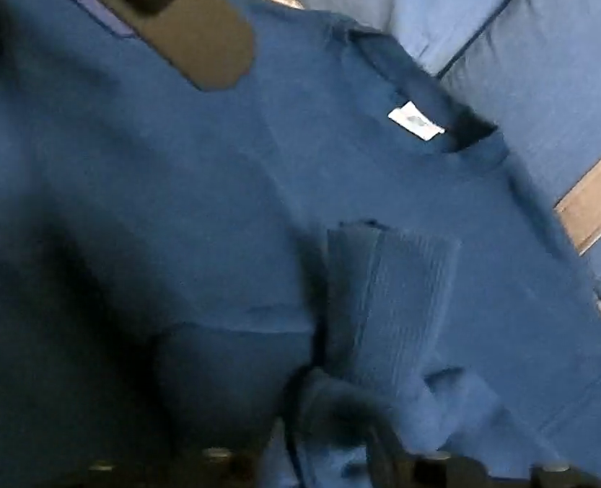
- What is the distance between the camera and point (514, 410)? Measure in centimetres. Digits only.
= 26.9
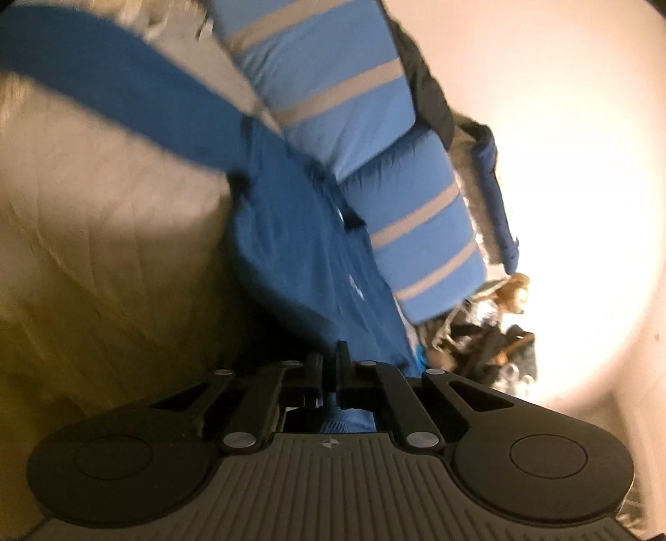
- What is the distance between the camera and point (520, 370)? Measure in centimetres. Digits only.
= 126.4
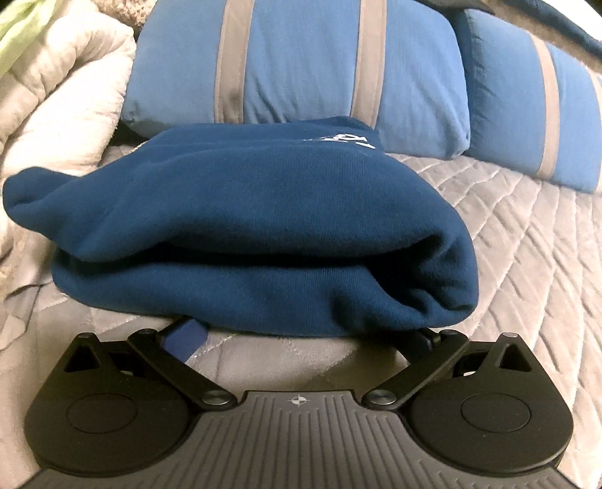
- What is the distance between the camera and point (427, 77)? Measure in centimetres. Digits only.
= 33.6
